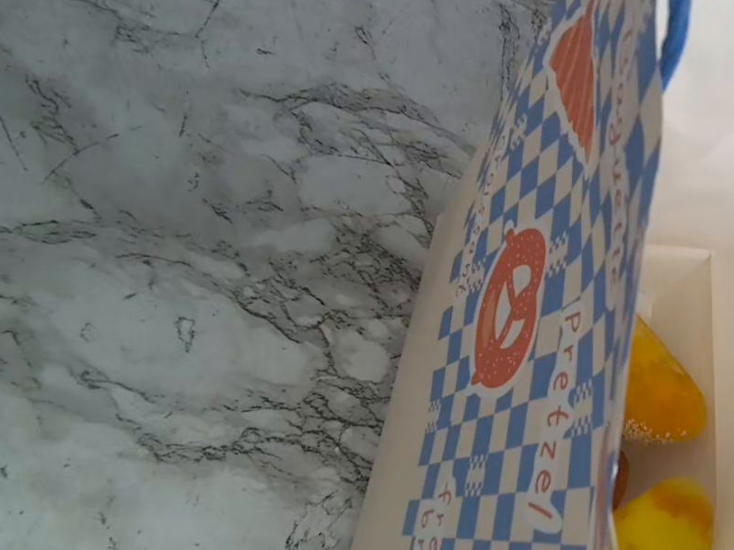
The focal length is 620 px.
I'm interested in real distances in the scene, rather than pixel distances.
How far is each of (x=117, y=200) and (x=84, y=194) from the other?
1.3 centimetres

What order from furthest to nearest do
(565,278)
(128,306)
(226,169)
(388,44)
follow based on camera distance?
(388,44) > (226,169) > (128,306) > (565,278)

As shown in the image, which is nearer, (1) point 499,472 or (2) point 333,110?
(1) point 499,472

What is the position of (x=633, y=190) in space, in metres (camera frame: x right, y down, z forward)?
(0.042, -0.013, 0.094)

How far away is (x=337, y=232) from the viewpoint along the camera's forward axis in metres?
0.360

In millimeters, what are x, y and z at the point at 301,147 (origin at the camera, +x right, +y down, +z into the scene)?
(-29, -63, 372)

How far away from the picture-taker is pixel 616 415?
0.091 meters

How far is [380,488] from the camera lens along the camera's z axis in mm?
279

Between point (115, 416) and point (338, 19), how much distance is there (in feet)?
0.759

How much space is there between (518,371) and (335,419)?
20.3 centimetres

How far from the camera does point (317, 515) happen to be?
31.6cm

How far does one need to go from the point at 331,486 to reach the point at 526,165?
0.210 metres

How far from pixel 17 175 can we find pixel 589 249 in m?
0.304

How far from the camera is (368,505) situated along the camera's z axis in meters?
0.294

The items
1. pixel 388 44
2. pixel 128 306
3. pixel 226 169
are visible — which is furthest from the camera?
pixel 388 44

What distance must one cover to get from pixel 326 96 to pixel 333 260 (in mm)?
91

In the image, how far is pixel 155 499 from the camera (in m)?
0.313

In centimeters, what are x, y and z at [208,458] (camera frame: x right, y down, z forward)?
(-6.6, 8.0, 32.0)

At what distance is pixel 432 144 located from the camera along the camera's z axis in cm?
38.4

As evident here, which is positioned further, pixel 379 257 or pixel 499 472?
pixel 379 257

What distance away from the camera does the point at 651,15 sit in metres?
0.095

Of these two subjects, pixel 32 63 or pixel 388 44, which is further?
pixel 388 44

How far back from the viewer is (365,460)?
0.325 metres
